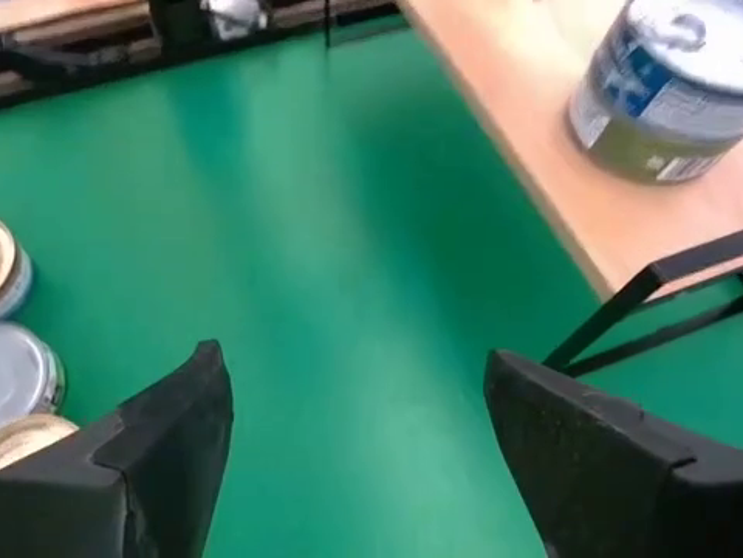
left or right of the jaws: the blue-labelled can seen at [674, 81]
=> Right.
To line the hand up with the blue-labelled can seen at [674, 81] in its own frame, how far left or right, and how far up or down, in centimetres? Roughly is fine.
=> Right by 15 cm / up by 6 cm.
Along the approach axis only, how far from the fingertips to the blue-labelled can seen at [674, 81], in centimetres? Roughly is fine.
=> 14 cm.
